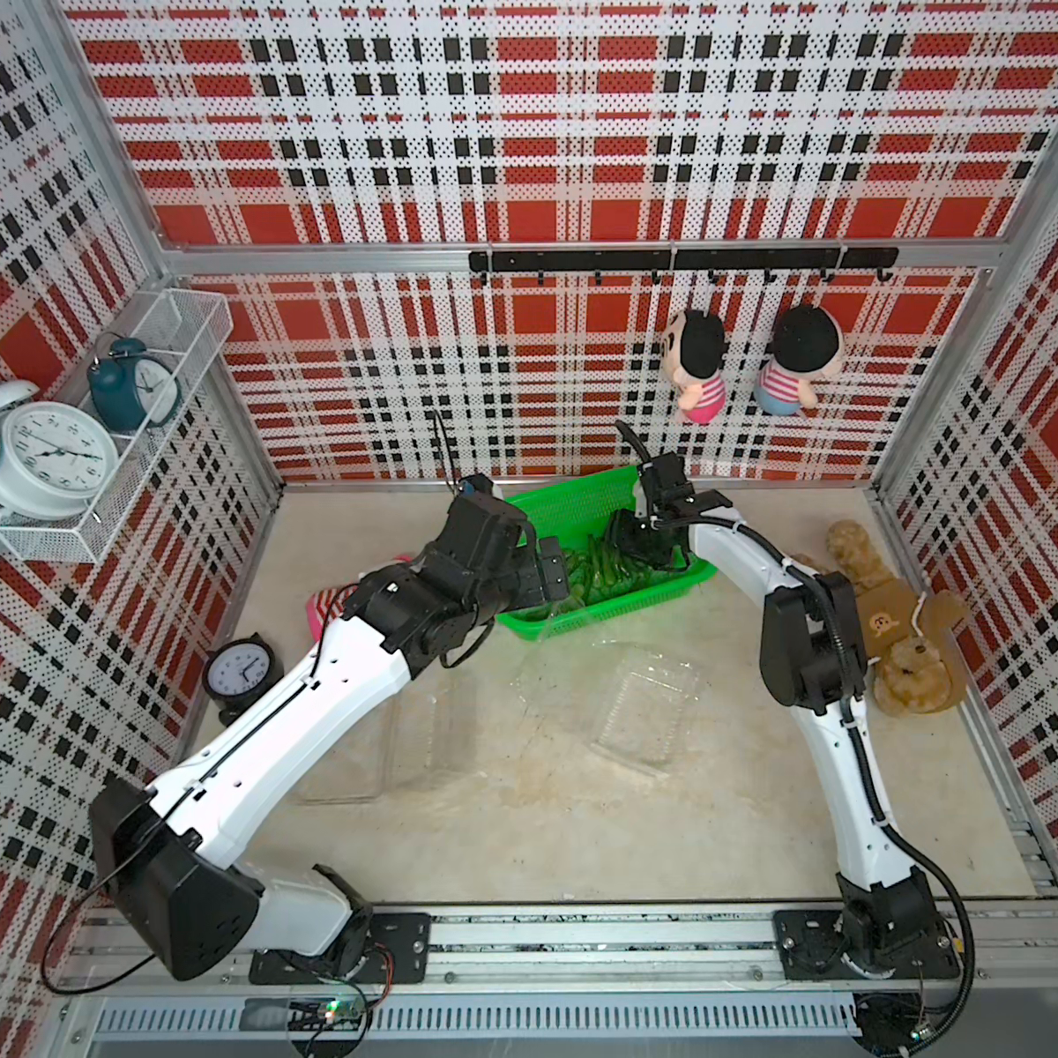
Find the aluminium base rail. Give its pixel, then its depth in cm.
(499, 986), 73.5 cm
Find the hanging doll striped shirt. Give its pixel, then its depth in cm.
(807, 344), 94.0 cm
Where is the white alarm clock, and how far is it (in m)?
(29, 458), 0.623 m
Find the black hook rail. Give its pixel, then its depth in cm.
(593, 262), 89.8 cm
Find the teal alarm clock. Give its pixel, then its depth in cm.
(132, 390), 72.3 cm
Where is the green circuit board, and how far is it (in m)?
(326, 1014), 0.704 m
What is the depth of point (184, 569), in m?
0.997
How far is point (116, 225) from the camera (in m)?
0.852
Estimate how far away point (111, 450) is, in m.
0.686
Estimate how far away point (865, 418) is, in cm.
117.5
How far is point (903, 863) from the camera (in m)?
0.662
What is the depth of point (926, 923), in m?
0.662
